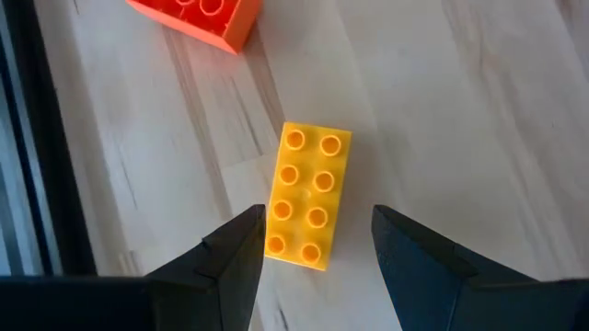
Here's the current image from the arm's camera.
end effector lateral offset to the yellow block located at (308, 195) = Left by 0.5 cm.
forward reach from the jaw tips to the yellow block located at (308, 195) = 2.6 cm.
